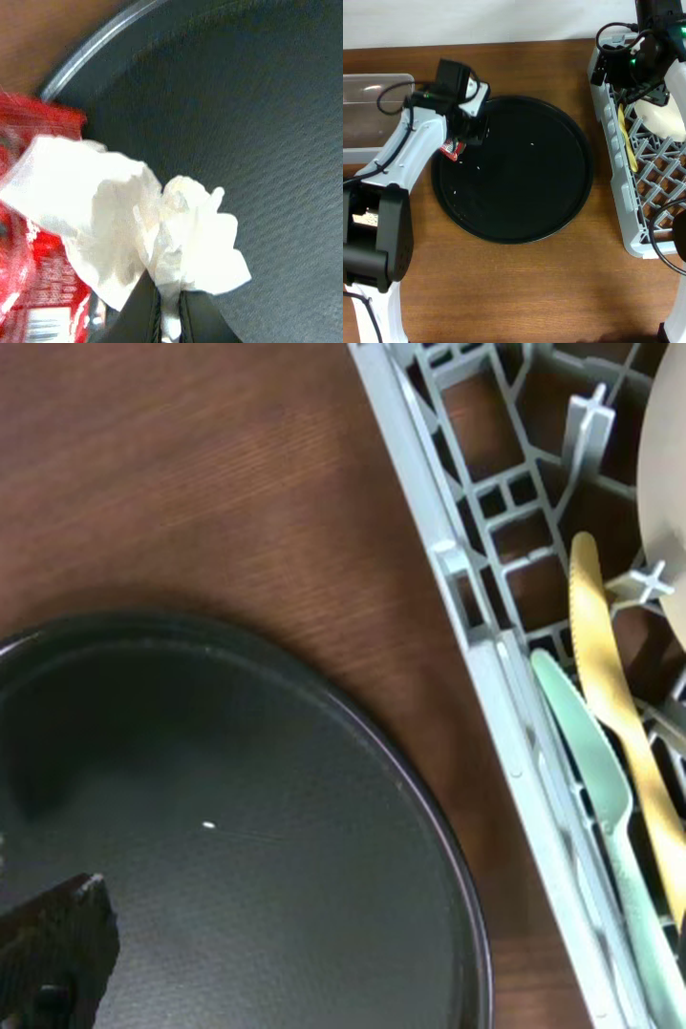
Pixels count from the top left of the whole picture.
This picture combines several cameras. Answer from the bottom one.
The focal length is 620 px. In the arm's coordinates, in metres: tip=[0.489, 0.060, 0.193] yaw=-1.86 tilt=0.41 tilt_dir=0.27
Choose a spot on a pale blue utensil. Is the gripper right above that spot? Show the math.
Pale blue utensil: at (601, 778)
Going straight down, the gripper lands at: (497, 725)
Offset right in the image ~ 0.044 m
Offset up in the image ~ -0.016 m
Image right, in the arm's axes = (cos(yaw), sin(yaw)) = (cos(-1.86), sin(-1.86)) = (-0.285, -0.958)
Image up, in the arm's axes = (-sin(yaw), cos(yaw)) = (0.958, -0.285)
Move = offset right * image right + offset up * image up = 0.044 * (-0.285, -0.958) + (-0.016) * (0.958, -0.285) = (-0.028, -0.038) m
New position = tip + move = (0.489, 0.060) + (-0.028, -0.038) = (0.461, 0.022) m
Distance to move = sqrt((-0.028)**2 + (-0.038)**2) = 0.047 m
Lined up (within 0.02 m)? 0.047 >= 0.02, so no
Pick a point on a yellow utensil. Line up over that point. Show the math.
Yellow utensil: at (624, 705)
Going straight down, the gripper lands at: (497, 725)
Offset right in the image ~ 0.052 m
Offset up in the image ~ 0.013 m
Image right, in the arm's axes = (cos(yaw), sin(yaw)) = (cos(-1.86), sin(-1.86)) = (-0.285, -0.958)
Image up, in the arm's axes = (-sin(yaw), cos(yaw)) = (0.958, -0.285)
Move = offset right * image right + offset up * image up = 0.052 * (-0.285, -0.958) + 0.013 * (0.958, -0.285) = (-0.002, -0.054) m
New position = tip + move = (0.489, 0.060) + (-0.002, -0.054) = (0.487, 0.006) m
Distance to move = sqrt((-0.002)**2 + (-0.054)**2) = 0.054 m
Lined up to begin with (within 0.02 m)? 0.054 >= 0.02, so no
